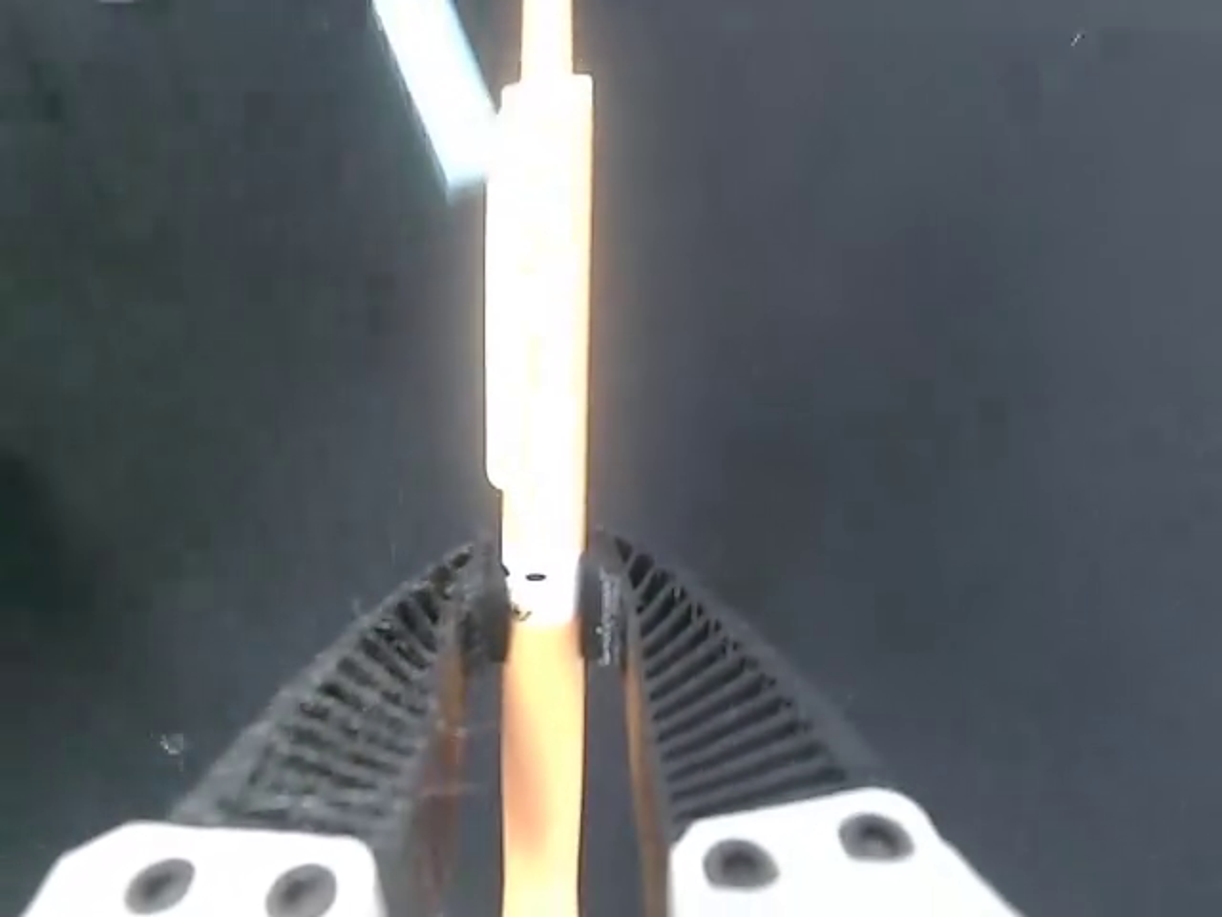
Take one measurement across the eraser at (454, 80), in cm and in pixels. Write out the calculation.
Actual span: about 2.1 cm
Endpoints: (411, 97), (481, 70)
Apparent span = sqrt((481 - 411)^2 + (97 - 70)^2) = 75 px
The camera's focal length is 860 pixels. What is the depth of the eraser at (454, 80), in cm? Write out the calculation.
Distance = focal length * actual span / apparent span = 860 * 2.1 / 75 = 24.1 cm
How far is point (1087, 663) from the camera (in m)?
0.271
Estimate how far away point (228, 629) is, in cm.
21.4
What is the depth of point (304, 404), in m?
0.224
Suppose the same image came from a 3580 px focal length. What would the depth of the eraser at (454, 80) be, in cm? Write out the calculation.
Distance = focal length * actual span / apparent span = 3580 * 2.1 / 75 = 100.2 cm
